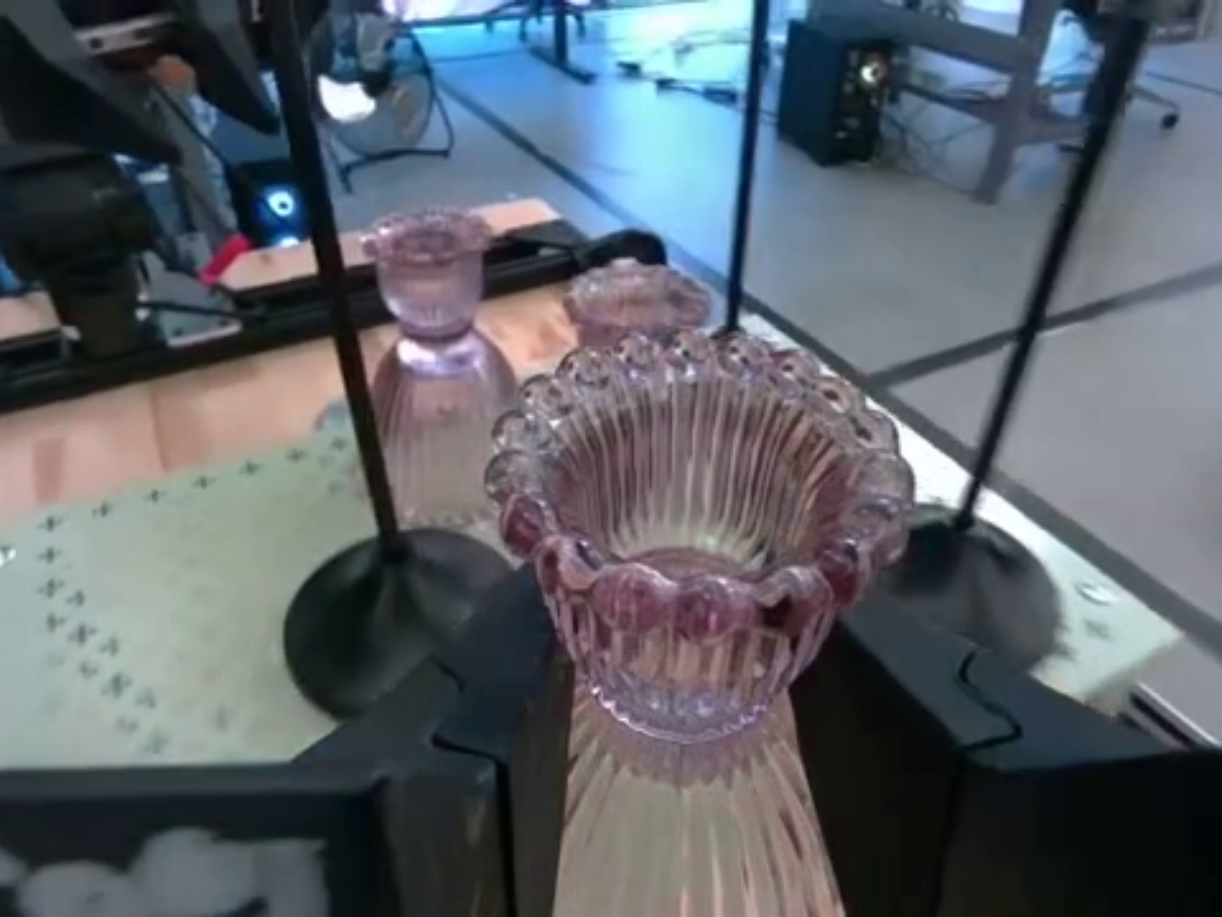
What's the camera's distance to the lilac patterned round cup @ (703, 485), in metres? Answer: 0.101 m
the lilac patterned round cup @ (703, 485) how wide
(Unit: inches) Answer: 1.6 in
